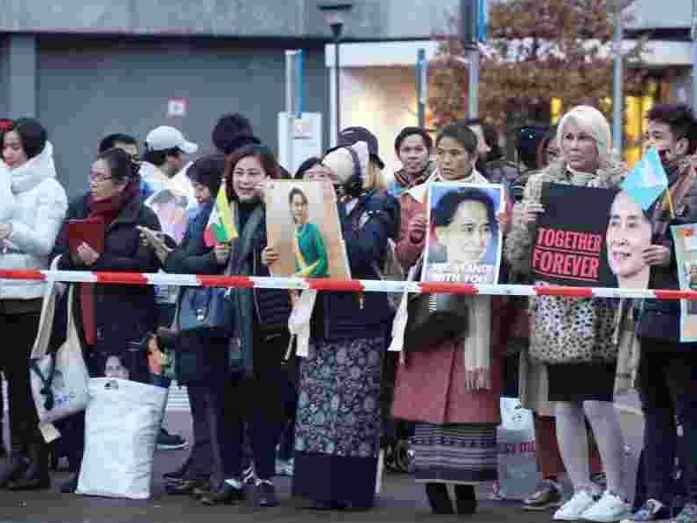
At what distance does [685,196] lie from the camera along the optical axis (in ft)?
29.6

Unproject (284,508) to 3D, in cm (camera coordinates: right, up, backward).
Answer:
(-33, -128, -980)

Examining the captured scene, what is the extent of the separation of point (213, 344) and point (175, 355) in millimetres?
239

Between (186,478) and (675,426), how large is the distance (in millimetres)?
2770

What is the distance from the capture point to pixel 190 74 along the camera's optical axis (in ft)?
128

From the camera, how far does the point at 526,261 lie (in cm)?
934

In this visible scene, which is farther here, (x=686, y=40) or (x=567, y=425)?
(x=686, y=40)

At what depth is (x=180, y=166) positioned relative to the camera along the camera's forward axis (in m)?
13.1

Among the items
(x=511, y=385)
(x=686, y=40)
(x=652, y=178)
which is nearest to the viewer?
(x=652, y=178)

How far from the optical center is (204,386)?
10003 millimetres

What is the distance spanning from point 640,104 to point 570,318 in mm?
27176

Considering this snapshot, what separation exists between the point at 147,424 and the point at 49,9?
28.7m

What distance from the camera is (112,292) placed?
10147 mm

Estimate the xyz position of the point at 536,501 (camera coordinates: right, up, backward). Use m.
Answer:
(0.99, -1.26, -9.90)

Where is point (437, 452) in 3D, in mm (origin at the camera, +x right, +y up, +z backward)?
(446, -955, -9426)

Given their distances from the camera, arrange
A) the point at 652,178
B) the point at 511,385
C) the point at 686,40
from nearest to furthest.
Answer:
1. the point at 652,178
2. the point at 511,385
3. the point at 686,40

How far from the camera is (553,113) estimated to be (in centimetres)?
3333

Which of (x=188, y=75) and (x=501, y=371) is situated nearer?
(x=501, y=371)

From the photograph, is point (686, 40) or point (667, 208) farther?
point (686, 40)

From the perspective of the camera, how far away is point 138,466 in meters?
10.1

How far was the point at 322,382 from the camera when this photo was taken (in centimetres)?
962

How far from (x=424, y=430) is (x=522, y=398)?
553 mm

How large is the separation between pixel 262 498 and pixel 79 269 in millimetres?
1621
